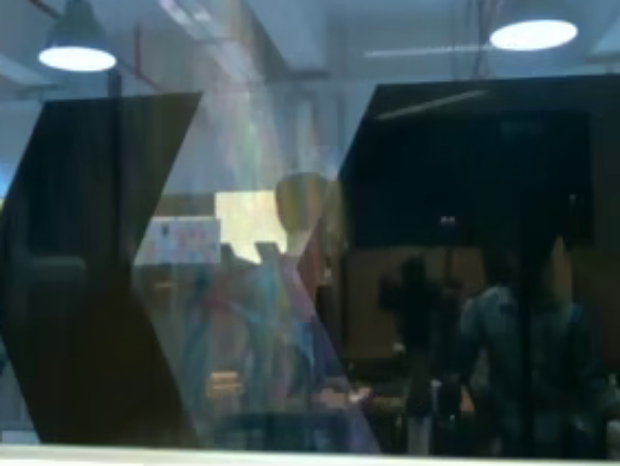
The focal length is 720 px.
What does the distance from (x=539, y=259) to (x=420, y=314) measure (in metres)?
0.143

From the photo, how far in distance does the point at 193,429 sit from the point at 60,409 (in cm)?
16.6

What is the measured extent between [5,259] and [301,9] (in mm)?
470

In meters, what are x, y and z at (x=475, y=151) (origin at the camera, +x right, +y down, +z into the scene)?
(0.183, -0.091, 0.803)

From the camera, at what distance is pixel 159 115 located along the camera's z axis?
2.798 ft

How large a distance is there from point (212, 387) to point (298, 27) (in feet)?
1.413

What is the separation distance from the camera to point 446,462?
78.4cm

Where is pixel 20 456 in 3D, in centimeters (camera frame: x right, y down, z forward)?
(-34.3, 26.4, 83.8)

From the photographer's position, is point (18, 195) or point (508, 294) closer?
point (508, 294)

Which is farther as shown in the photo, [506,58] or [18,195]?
[18,195]

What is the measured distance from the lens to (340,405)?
814 mm

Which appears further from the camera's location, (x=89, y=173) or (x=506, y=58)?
(x=89, y=173)

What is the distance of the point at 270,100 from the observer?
2.740 ft

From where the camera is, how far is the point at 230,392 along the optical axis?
83.2cm

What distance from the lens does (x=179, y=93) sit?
2.788ft

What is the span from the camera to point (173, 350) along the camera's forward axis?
844mm

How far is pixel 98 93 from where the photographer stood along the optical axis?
863 mm

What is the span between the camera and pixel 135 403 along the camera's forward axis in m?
0.846

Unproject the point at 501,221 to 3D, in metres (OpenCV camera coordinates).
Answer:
(0.211, -0.012, 0.797)

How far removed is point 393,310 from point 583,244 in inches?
8.57

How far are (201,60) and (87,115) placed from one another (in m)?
0.157
